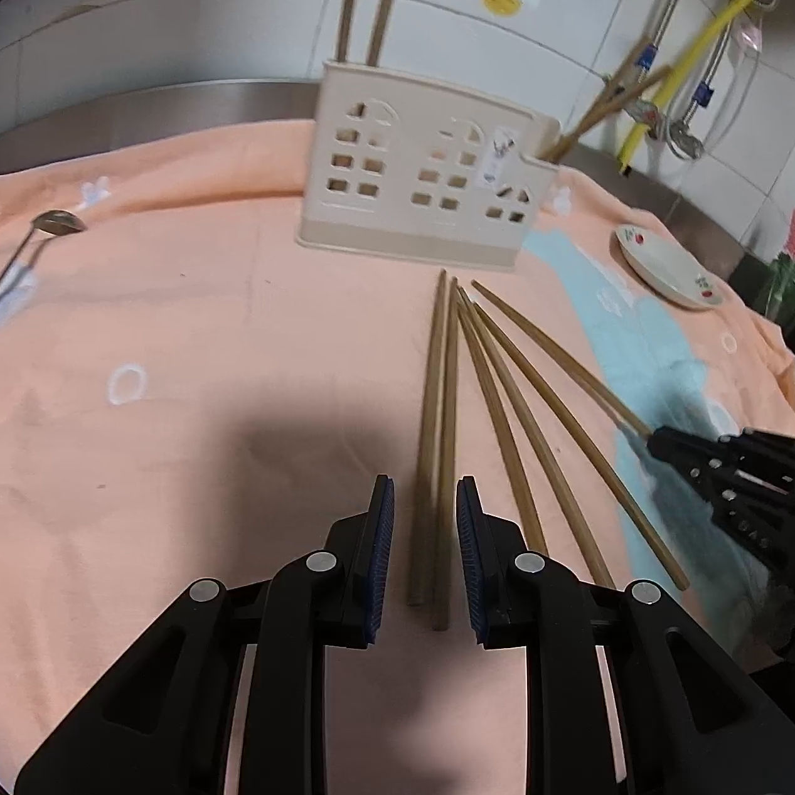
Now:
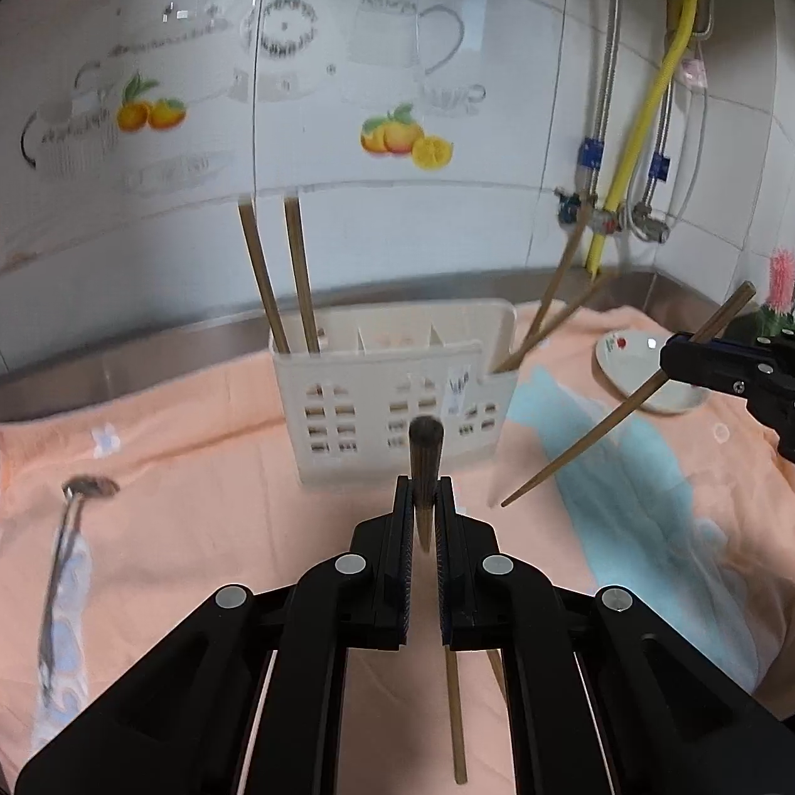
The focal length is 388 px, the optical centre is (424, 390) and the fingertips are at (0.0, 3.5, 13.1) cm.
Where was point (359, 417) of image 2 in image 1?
[392, 155]
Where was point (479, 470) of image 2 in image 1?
[496, 272]
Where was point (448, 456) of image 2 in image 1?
[468, 241]
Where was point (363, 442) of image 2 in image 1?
[386, 188]
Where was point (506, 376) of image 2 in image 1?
[546, 168]
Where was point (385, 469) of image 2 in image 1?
[399, 233]
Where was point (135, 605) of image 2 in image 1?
[63, 325]
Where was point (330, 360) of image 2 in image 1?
[386, 74]
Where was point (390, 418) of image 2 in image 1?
[424, 166]
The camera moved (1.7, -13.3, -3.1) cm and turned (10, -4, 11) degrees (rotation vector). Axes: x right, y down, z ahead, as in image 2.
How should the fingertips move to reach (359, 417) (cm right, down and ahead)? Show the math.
Same point in image 1: (392, 155)
Lens distortion: too large to triangulate
Estimated depth ≈ 28.3 cm
Right of the camera = (x - centre x) × depth / focal length = (359 - 424) × 28.3 / 388 = -4.7 cm
Down from the camera = (y - centre y) × depth / focal length = (417 - 390) × 28.3 / 388 = 2.0 cm
Offset = (right, down, depth) - fingertips = (-4.7, 2.0, 28.3) - (0.0, 3.5, 13.1) = (-4.7, -1.5, 15.2) cm
Between the fingers? no
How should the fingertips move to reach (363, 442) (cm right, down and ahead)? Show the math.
Same point in image 1: (386, 188)
Lens distortion: too large to triangulate
Estimated depth ≈ 30.0 cm
Right of the camera = (x - centre x) × depth / focal length = (363 - 424) × 30.0 / 388 = -4.7 cm
Down from the camera = (y - centre y) × depth / focal length = (442 - 390) × 30.0 / 388 = 4.0 cm
Offset = (right, down, depth) - fingertips = (-4.7, 4.0, 30.0) - (0.0, 3.5, 13.1) = (-4.7, 0.5, 16.9) cm
Between the fingers? no
